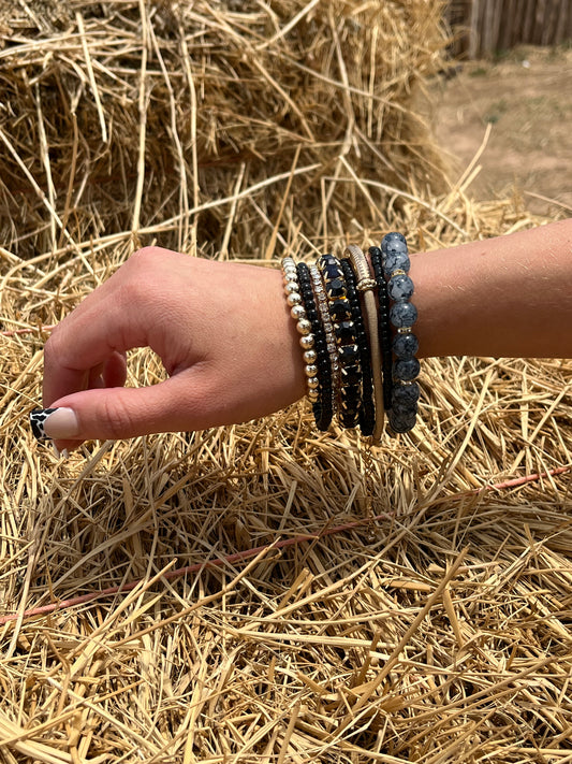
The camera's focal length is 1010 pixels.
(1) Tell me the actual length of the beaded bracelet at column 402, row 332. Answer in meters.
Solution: 0.068m or so.
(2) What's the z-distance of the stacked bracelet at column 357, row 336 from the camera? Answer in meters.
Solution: About 0.351m.
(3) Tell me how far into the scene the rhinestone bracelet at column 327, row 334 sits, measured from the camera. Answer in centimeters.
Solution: It's 34.7cm away.
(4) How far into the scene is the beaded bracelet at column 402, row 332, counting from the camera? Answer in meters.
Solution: It's 0.346m away.
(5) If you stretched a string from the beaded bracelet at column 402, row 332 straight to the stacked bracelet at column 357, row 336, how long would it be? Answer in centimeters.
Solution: Close to 1.6cm.
